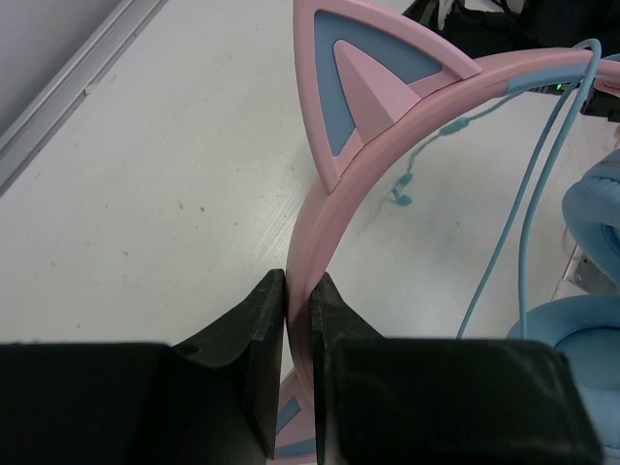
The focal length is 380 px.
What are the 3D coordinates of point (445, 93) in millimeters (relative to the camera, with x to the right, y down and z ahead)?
(36, -38, 102)

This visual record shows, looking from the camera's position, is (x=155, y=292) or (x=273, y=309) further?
(x=155, y=292)

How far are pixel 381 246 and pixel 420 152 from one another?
15.4 cm

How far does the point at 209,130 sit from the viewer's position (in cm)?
50.5

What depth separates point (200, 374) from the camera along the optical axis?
4.5 centimetres

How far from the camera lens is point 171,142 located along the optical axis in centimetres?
49.4

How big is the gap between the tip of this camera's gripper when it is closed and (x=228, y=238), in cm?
35.0

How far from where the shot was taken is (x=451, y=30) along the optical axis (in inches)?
12.34

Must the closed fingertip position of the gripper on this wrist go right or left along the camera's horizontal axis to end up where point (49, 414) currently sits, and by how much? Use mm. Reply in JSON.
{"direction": "left", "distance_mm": 16}

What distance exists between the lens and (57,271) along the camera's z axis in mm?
446

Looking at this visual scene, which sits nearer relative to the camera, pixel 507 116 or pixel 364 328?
pixel 364 328

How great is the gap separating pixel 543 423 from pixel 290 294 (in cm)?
10.0

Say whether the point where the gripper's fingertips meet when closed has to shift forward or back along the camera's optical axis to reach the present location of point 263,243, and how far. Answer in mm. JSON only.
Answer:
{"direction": "forward", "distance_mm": 342}

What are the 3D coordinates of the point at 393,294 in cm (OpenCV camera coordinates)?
(11.0, 8.1, 51.1)

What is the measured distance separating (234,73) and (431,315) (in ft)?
1.41

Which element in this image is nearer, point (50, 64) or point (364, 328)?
point (364, 328)

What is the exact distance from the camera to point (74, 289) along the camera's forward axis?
445mm

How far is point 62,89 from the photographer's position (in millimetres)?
497

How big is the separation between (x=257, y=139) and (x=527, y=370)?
508 mm

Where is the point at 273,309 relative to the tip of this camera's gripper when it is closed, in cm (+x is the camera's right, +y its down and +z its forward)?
(-0.5, 0.5, -4.1)

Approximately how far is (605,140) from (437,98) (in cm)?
67.9

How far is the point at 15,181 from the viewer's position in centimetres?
45.8

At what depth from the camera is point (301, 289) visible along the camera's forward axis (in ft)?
0.40

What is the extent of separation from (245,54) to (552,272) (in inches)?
21.29

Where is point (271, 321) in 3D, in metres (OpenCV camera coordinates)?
(-0.011, 0.023, 0.101)

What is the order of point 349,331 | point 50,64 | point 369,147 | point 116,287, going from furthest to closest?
point 50,64 > point 116,287 > point 369,147 > point 349,331

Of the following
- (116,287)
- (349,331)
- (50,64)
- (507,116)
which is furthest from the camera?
(507,116)
